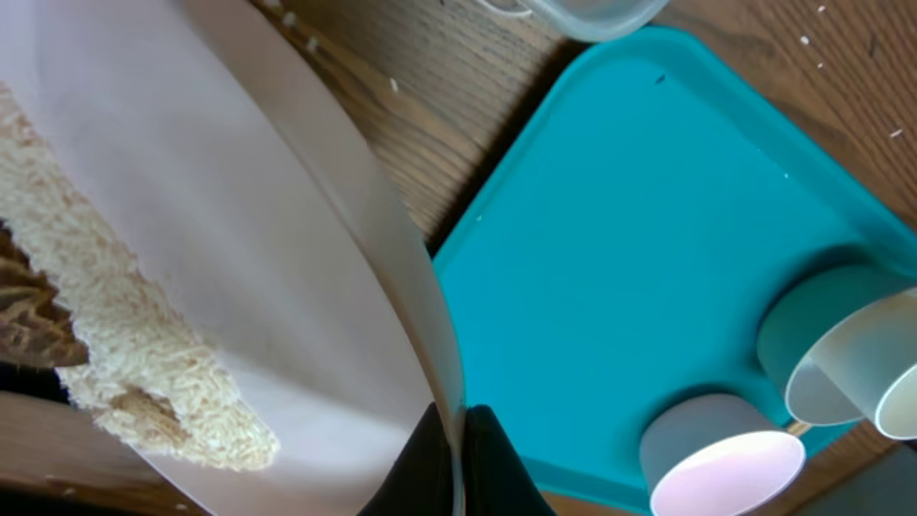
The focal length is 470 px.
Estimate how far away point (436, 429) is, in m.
0.078
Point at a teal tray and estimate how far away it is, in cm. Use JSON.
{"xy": [664, 205], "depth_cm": 26.8}
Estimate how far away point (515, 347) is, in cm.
30.9
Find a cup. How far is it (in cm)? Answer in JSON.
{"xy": [721, 459], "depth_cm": 34.0}
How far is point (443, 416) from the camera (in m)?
0.081
